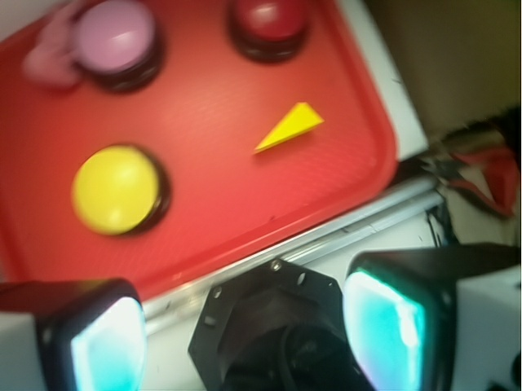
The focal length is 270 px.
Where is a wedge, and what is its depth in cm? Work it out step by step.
Position in the image: (289, 129)
Opposite edges: (254, 149), (313, 110)
Apparent size = sqrt((313 - 254)**2 + (149 - 110)**2) = 71 px
Real size ~ 6.6 cm
Depth = focal length * real size / apparent size = 270 * 6.6 / 71 = 25.1 cm
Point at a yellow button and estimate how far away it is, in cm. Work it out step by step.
Position in the image: (113, 188)
Opposite edges: (86, 161), (144, 218)
Apparent size = sqrt((144 - 86)**2 + (218 - 161)**2) = 81 px
Real size ~ 7.1 cm
Depth = focal length * real size / apparent size = 270 * 7.1 / 81 = 23.7 cm
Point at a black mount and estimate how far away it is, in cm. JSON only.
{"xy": [269, 327], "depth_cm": 19.4}
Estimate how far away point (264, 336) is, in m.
0.189
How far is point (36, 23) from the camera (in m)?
0.258
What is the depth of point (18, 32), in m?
0.256
